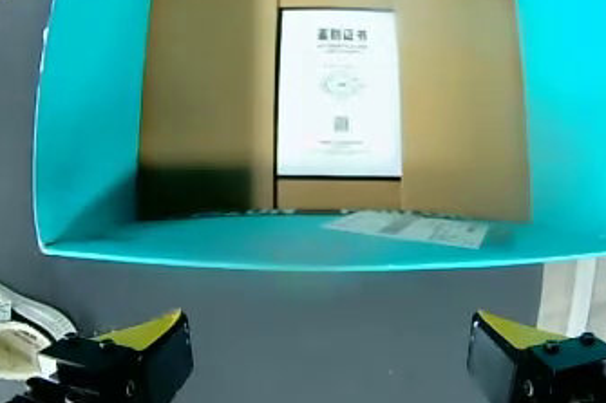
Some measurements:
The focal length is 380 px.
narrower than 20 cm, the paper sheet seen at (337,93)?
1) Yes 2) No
1) Yes
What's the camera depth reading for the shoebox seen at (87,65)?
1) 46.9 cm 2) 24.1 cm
2) 24.1 cm
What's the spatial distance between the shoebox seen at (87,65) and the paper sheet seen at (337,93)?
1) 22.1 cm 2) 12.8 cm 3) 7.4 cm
1) 22.1 cm
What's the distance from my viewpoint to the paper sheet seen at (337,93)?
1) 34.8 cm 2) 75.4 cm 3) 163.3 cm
1) 34.8 cm
